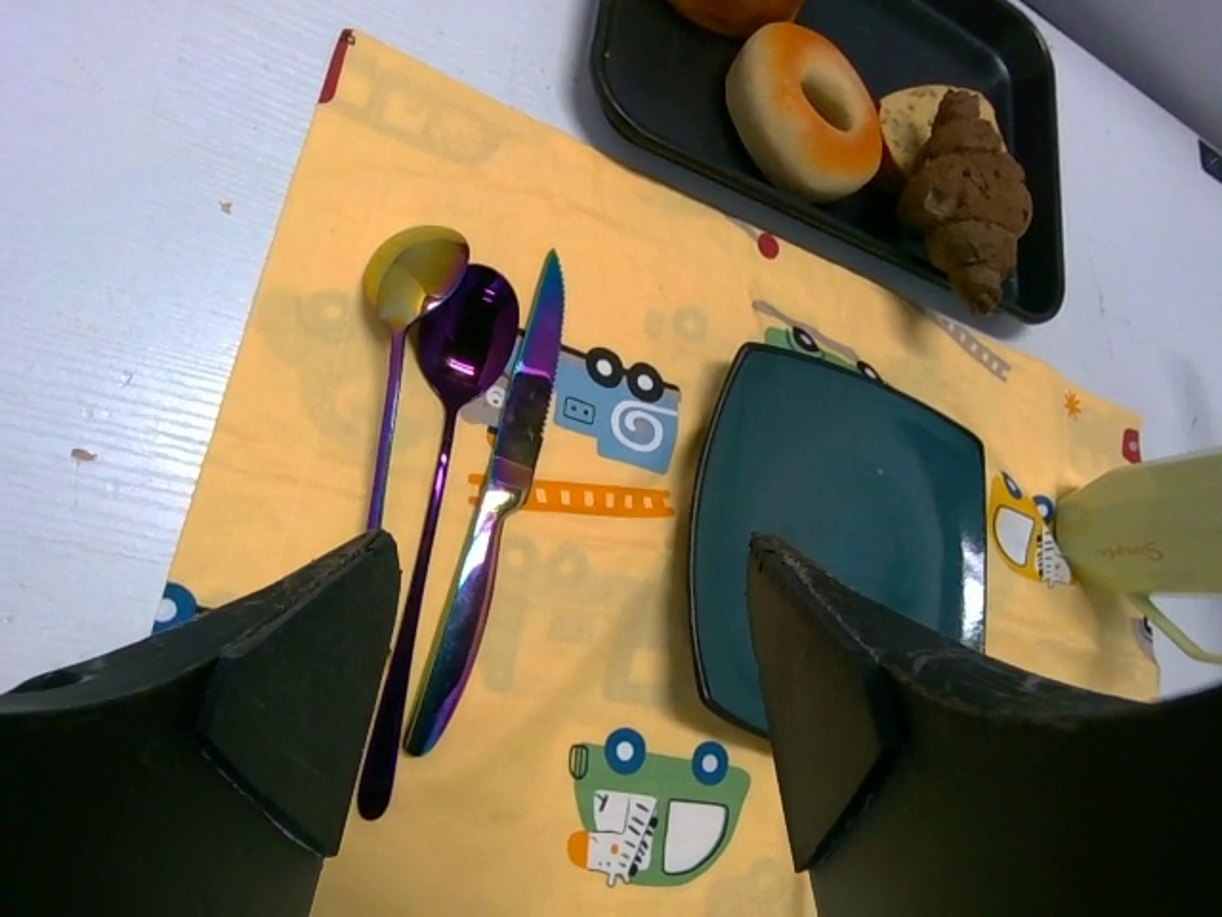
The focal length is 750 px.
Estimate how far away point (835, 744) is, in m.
0.093
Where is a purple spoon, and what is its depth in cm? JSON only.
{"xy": [449, 383], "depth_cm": 29.7}
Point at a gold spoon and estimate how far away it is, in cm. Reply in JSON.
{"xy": [405, 287], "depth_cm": 29.2}
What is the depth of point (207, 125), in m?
0.283
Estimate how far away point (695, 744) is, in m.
0.324
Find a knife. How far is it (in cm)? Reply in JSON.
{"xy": [501, 488], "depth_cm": 30.4}
